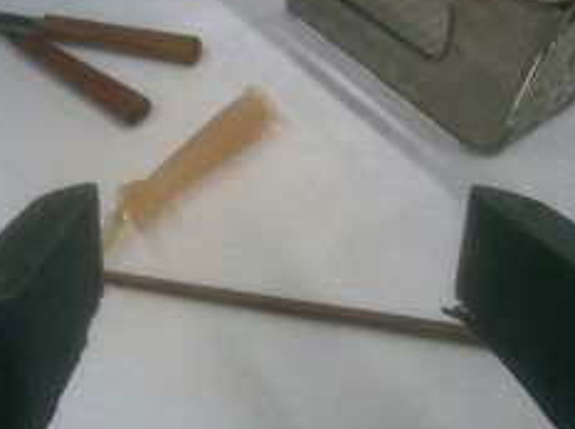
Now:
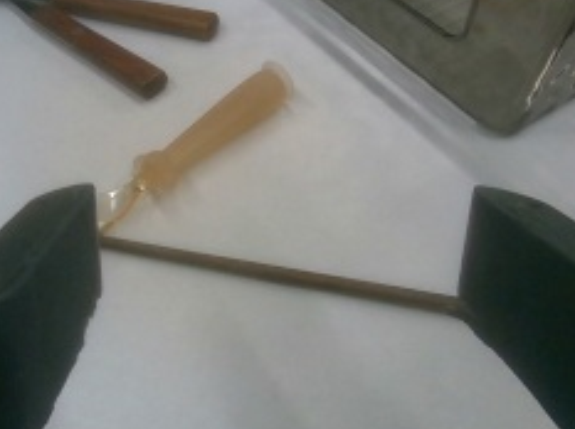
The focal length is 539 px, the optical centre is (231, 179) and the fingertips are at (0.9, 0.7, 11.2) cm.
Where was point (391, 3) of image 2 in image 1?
[370, 24]
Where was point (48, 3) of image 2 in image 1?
[31, 31]
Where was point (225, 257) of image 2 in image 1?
[211, 287]
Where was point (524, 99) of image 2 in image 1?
[505, 119]
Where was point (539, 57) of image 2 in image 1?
[517, 78]
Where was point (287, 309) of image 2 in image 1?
[275, 337]
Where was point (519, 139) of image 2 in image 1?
[502, 157]
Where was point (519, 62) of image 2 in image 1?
[498, 82]
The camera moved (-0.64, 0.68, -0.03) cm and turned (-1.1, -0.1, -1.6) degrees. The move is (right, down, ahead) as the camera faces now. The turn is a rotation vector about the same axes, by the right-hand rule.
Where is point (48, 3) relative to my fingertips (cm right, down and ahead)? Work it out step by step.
In image 1: (31, 31)
Lens distortion: small, but there's too little parallax to triangulate reliably
Depth by eye ≈ 30.3 cm
Right of the camera ≈ -10.4 cm
Down from the camera ≈ -10.0 cm
From the fingertips = (right, down, depth) − fingertips = (-10.4, -10.0, 30.3) − (0.9, 0.7, 11.2) = (-11.3, -10.7, 19.1) cm
Between the fingers? no
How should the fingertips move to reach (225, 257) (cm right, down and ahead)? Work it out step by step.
In image 1: (211, 287)
Lens distortion: small
Without the rotation = (211, 287) rotated by (1.1, 0.1, 1.6) degrees = (209, 276)
Shift in y = 276 − 257 = 19 px
Pixels from centre = 276 − 179 = 97 px
Depth = (focal length × move down − pixels from centre × move ahead) ÷ shift = (539 × 0.68 − 97 × (-0.03)) ÷ 19 = (366.52 − (-2.91)) ÷ 19 = 369.43 ÷ 19 = 19.4 cm
Right of the camera = (x − centre x) × depth ÷ focal length = (225 − 231) × 19.4 ÷ 539 = -0.2 cm
Down from the camera = (y − centre y) × depth ÷ focal length = (257 − 179) × 19.4 ÷ 539 = 2.8 cm
From the fingertips = (right, down, depth) − fingertips = (-0.2, 2.8, 19.4) − (0.9, 0.7, 11.2) = (-1.1, 2.1, 8.2) cm
Between the fingers? no
